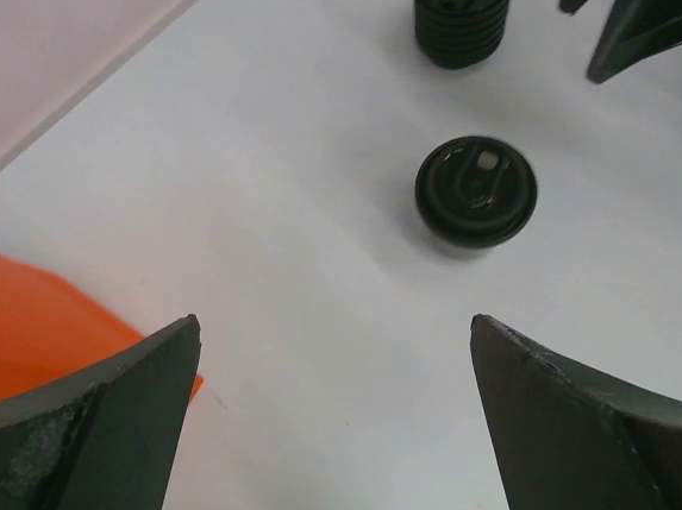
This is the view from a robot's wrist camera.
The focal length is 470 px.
How far are the point at (2, 507) and the point at (131, 75) from each other?
a. 1200 millimeters
b. 579 millimeters
c. 2485 millimeters
d. 5146 millimeters

b

How far are the point at (54, 207) and the point at (677, 159) from each other?
a. 1005 millimeters
b. 633 millimeters

b

How far are the point at (171, 304) and the point at (602, 156) from each other?
a. 905 millimeters
b. 1874 millimeters
c. 437 millimeters
d. 211 millimeters

c

Find the distance between the point at (677, 159) and the camera.
a. 810 millimeters
b. 1547 millimeters
c. 2953 millimeters
d. 424 millimeters

d

Which is farther from the spot the photo was taken from, the point at (131, 75) or the point at (602, 156)?
a. the point at (131, 75)
b. the point at (602, 156)

a

The point at (573, 222) closer than 1000 millimeters to the lens?
a. Yes
b. No

a

